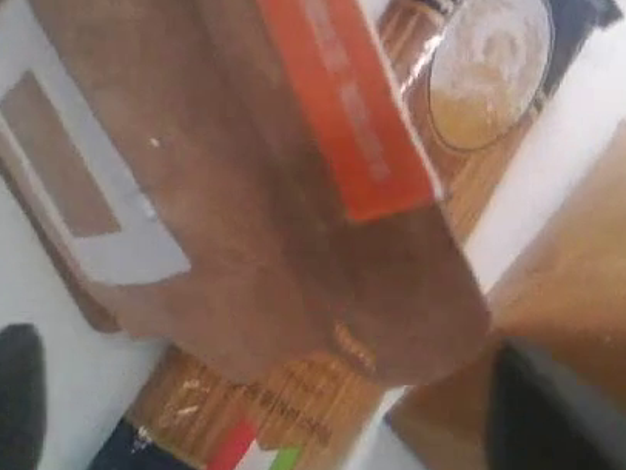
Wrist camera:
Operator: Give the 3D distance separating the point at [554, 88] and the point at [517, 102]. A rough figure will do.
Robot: approx. 21 mm
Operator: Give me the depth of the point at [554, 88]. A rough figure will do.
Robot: approx. 320 mm
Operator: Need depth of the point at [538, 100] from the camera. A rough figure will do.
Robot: approx. 316 mm
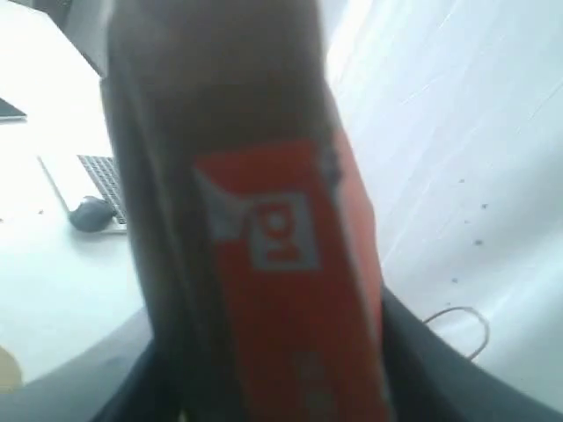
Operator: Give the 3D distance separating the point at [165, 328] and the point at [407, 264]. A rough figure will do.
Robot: approx. 801 mm
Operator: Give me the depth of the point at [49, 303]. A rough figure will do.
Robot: approx. 657 mm
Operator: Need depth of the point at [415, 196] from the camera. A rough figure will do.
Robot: approx. 808 mm
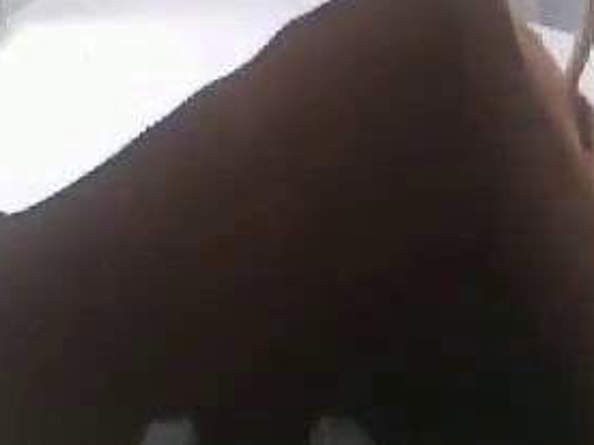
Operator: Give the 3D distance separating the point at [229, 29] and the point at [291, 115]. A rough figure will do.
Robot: approx. 421 mm
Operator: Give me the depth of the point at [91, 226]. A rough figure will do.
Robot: approx. 289 mm
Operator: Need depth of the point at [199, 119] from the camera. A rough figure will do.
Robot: approx. 294 mm
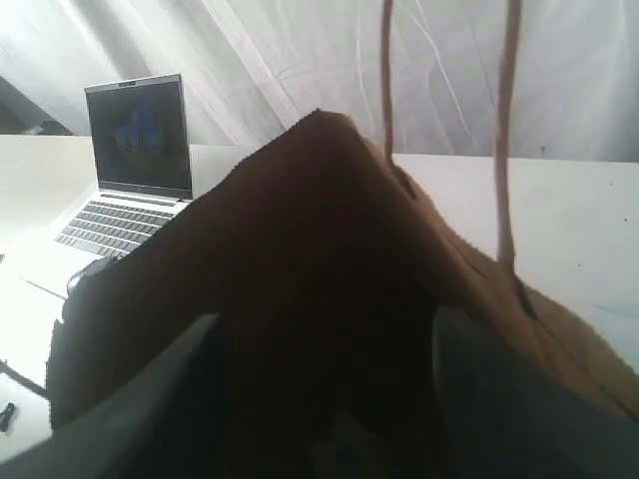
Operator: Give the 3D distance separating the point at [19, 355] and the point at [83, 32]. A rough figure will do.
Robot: approx. 750 mm
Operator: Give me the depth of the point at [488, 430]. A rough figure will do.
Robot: approx. 72 mm
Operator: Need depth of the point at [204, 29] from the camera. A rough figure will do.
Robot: approx. 900 mm
